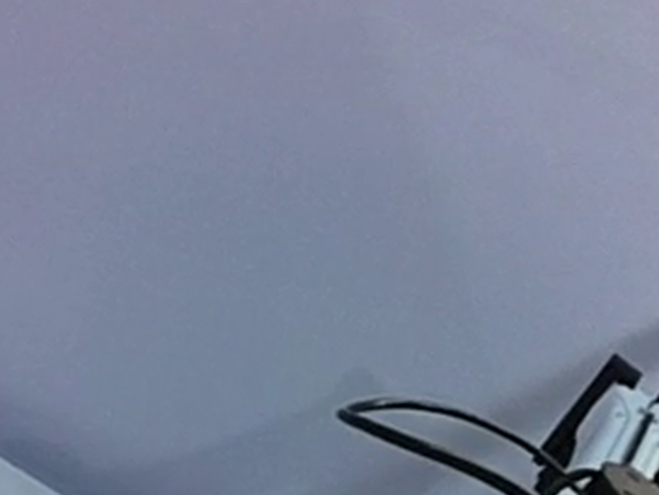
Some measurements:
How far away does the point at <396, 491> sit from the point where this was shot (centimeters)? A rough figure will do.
About 84 cm from the camera.
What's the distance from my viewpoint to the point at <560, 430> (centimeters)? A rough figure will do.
60 cm from the camera.
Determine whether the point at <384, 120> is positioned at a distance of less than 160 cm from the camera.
yes
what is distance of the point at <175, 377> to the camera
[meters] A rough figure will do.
Depth: 0.84 m.
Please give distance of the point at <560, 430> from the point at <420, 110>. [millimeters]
They're about 330 mm apart.
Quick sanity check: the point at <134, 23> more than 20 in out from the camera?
yes
